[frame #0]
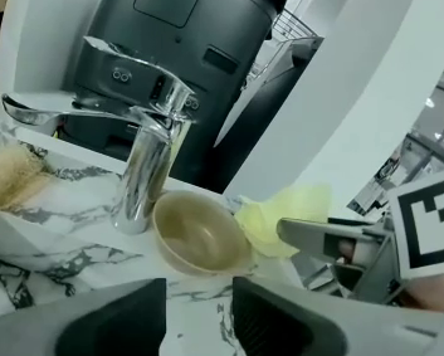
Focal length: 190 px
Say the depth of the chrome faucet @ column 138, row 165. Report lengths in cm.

16.6

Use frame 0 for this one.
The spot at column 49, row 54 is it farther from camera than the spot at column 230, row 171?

No.

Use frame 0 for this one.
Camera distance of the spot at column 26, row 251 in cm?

15.7

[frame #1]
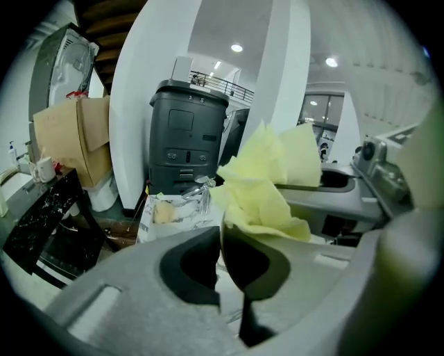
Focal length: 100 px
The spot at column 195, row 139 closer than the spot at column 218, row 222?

No.

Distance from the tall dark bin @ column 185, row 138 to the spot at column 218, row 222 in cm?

57.0

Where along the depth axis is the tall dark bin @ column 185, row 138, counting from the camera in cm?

67.6

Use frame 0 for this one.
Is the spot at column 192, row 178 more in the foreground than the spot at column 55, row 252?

No.

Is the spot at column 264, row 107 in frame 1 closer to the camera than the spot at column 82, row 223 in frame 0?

No.

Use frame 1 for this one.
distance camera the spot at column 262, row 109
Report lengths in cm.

51.3

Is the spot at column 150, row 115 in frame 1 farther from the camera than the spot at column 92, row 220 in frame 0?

Yes.

